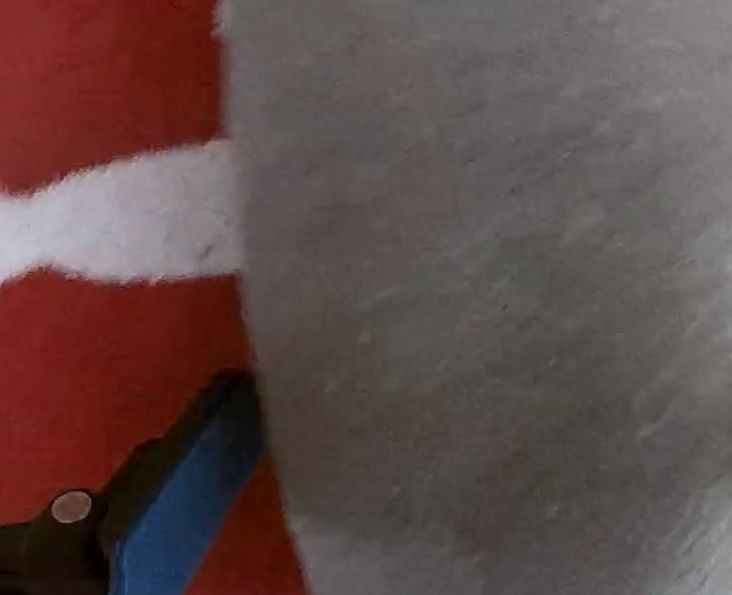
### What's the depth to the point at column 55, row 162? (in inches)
About 4.4 inches

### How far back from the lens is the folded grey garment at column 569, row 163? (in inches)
About 3.4 inches

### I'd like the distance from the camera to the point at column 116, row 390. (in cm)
About 11.9 centimeters

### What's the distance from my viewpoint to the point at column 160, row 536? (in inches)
About 3.2 inches

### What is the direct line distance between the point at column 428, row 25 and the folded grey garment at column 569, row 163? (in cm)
About 2.9 centimeters

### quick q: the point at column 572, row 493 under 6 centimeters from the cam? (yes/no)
No

